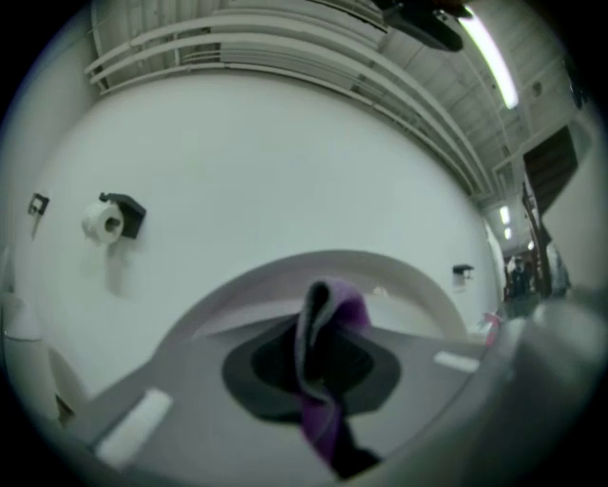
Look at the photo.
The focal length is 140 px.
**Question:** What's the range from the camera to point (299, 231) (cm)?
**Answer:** 42.3cm

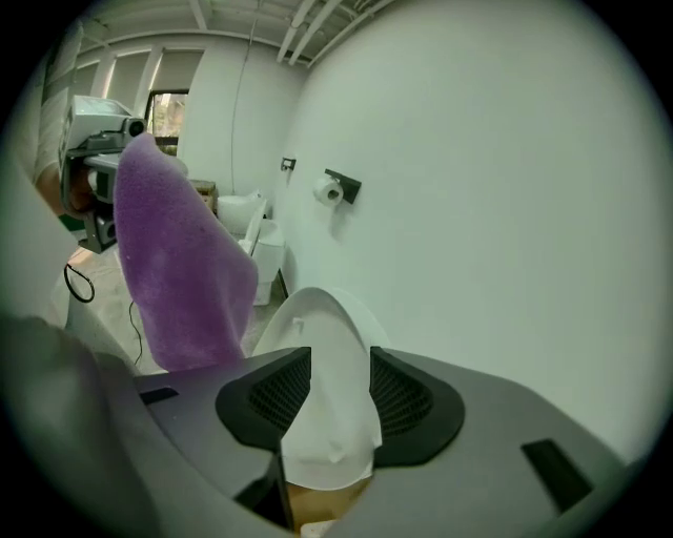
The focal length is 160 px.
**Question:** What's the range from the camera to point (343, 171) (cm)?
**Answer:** 65.5cm

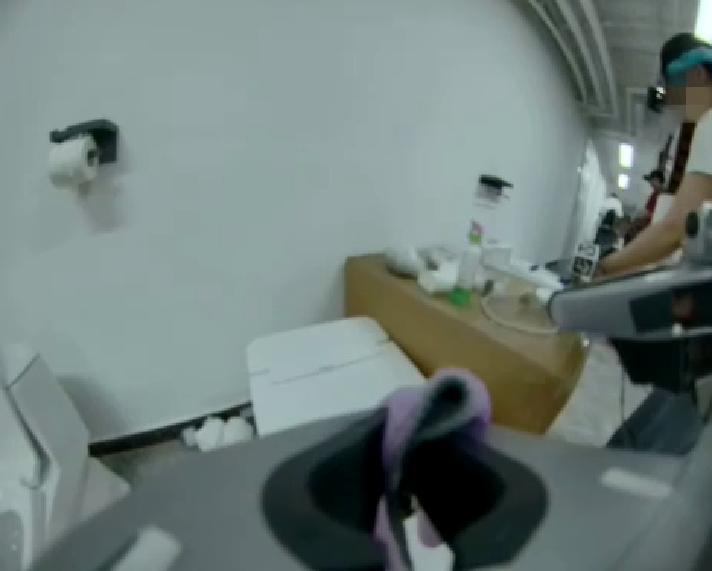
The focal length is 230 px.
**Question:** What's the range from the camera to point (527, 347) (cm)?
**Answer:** 36.2cm

